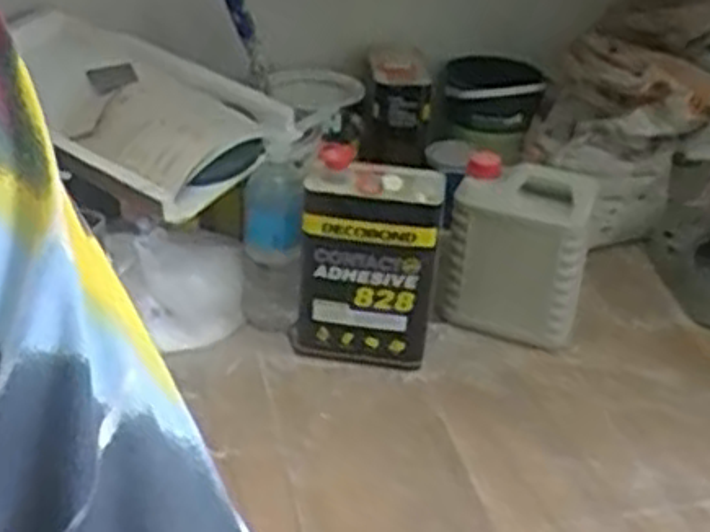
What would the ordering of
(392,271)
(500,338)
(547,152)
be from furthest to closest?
(547,152), (500,338), (392,271)

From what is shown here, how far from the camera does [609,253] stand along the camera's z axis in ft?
4.928

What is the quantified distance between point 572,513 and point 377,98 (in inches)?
26.22

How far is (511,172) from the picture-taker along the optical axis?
4.003 ft

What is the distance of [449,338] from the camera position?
1.286 m

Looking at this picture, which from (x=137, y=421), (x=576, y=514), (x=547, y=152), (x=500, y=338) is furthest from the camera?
(x=547, y=152)

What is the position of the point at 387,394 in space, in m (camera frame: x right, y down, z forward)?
(0.040, 0.157, 1.198)

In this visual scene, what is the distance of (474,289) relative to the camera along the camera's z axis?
1.272 m

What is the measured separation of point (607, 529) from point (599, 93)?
0.613 m

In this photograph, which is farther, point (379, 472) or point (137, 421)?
point (379, 472)

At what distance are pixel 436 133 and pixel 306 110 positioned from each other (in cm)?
22.5

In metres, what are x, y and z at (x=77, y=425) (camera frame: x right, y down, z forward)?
(-0.058, 0.034, 0.207)

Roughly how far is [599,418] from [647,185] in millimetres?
440

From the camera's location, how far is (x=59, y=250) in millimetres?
209

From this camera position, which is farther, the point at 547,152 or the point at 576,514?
the point at 547,152

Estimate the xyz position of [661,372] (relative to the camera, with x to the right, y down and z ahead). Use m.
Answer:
(0.397, 0.138, 1.262)

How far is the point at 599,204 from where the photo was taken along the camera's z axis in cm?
148.7

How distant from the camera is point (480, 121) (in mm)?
1461

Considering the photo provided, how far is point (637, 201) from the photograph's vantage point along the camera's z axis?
1.481 meters

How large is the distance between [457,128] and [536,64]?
151 millimetres

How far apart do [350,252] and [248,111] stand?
243 mm

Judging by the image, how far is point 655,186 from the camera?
1.456 meters
